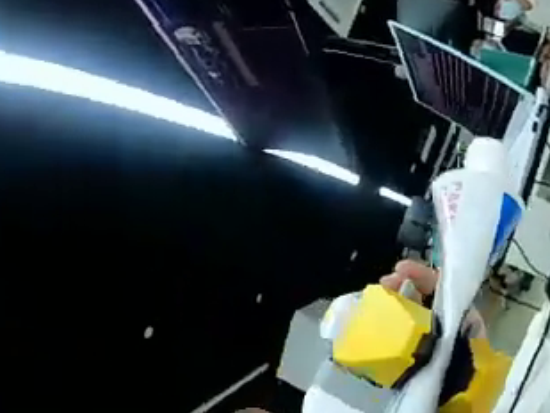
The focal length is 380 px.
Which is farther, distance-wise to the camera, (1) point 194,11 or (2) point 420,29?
(2) point 420,29

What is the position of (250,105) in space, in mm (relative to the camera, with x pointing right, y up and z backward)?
(-74, 263, -964)

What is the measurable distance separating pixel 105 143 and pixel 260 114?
1.560 m

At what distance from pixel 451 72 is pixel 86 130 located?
2019 millimetres

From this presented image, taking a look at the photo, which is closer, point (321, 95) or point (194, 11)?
point (194, 11)

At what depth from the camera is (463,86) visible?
2.101ft

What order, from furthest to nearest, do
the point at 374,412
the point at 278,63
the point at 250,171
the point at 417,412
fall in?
the point at 250,171 → the point at 278,63 → the point at 374,412 → the point at 417,412

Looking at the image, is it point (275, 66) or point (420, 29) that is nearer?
point (275, 66)

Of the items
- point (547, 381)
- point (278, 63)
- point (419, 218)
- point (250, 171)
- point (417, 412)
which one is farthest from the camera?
point (419, 218)

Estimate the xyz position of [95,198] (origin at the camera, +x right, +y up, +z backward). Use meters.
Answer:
(-1.153, 0.100, -2.207)

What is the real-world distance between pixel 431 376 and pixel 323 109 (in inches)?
32.45

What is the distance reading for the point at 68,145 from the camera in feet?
6.383

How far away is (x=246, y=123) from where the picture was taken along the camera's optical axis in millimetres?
1061

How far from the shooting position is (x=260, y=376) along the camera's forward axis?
4.641 m

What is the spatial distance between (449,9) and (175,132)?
6.129 ft

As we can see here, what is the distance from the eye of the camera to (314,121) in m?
0.918

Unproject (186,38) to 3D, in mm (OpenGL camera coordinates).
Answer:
(-218, 383, -781)

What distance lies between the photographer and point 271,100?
0.900m

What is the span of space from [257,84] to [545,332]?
76.8 cm

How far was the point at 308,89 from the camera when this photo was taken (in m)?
0.805

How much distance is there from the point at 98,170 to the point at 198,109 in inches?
27.96

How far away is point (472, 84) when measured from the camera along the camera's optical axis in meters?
0.600

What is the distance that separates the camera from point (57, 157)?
1910mm
